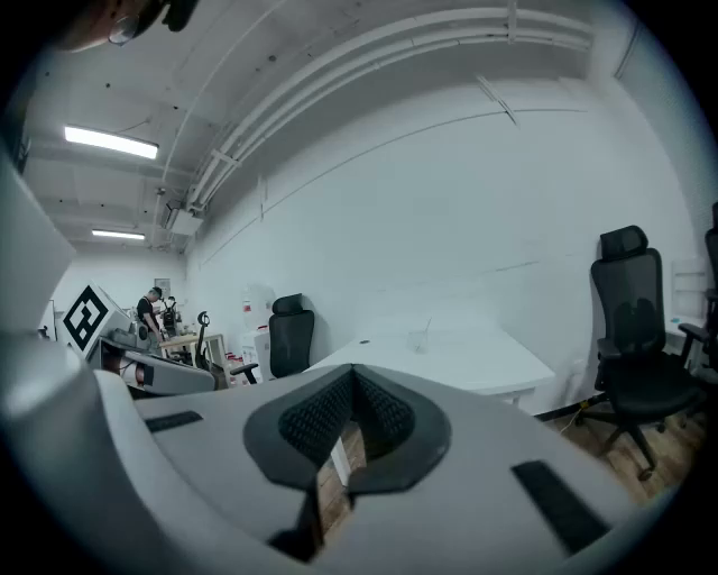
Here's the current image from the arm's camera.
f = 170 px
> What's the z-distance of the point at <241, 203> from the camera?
Approximately 205 cm
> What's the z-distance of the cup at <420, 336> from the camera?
Approximately 73 cm
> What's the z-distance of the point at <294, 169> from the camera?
Approximately 154 cm
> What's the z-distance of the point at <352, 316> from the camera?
Approximately 123 cm
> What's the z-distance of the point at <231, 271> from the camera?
Approximately 213 cm
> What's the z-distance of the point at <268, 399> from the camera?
Approximately 6 cm
